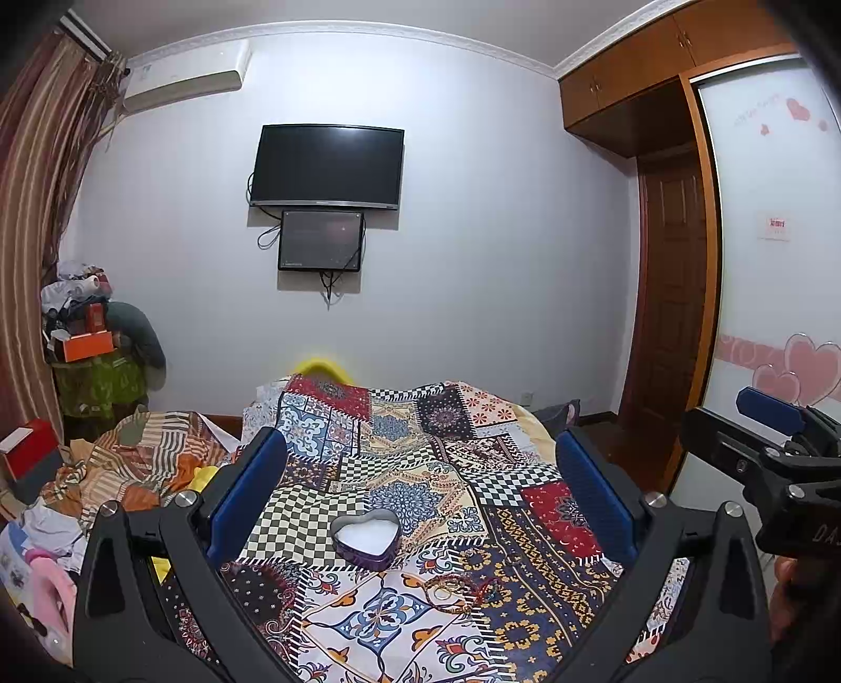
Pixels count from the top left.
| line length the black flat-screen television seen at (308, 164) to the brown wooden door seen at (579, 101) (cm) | 167.8 |
